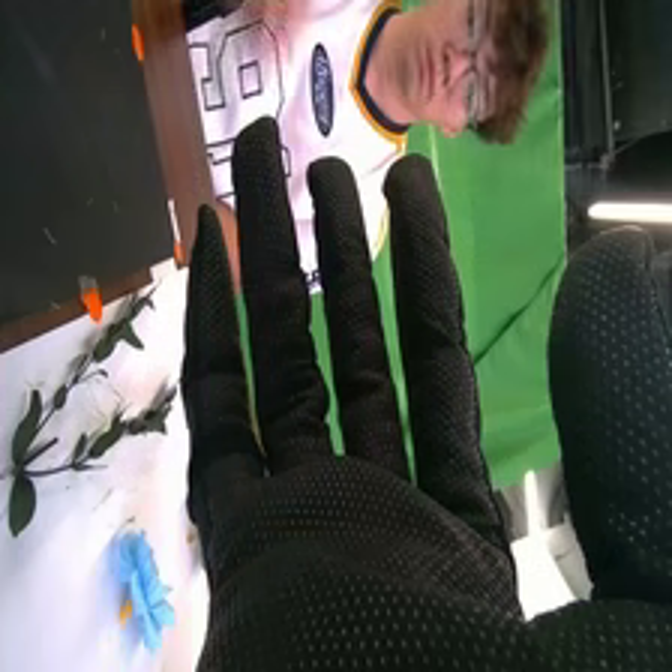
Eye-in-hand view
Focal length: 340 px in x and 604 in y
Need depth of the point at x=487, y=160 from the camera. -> It's roughly 128.9 centimetres from the lens.
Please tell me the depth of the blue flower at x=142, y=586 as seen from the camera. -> 21.4 centimetres from the camera.
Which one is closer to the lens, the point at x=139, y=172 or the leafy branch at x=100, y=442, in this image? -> That's the leafy branch at x=100, y=442.
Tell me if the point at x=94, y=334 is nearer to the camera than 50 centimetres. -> yes
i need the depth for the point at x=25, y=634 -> Somewhere near 15.7 centimetres.
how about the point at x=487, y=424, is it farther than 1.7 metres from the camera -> no
